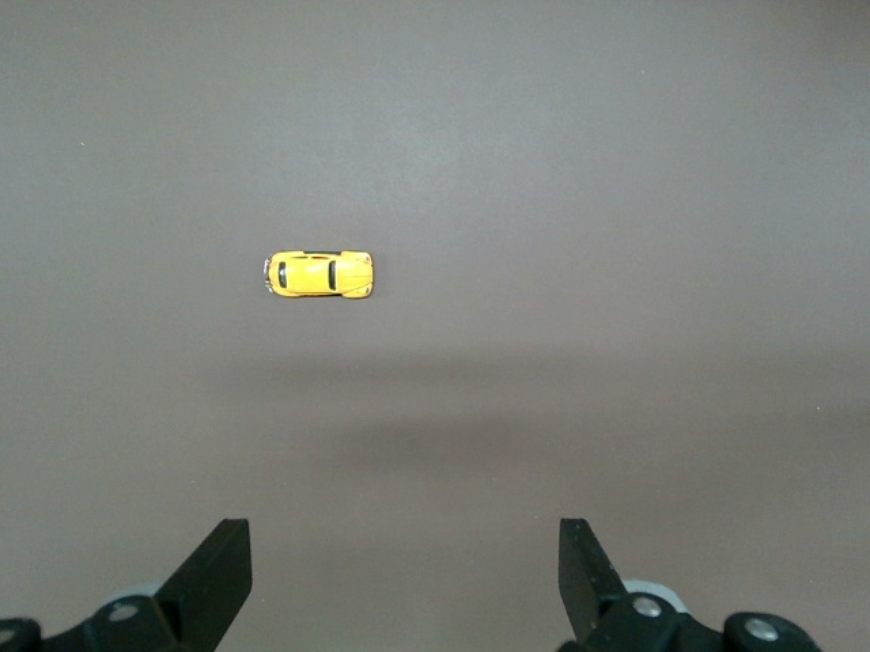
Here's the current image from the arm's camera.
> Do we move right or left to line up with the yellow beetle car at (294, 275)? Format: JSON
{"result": "left"}
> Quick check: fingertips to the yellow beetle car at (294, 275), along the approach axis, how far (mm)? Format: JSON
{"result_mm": 367}
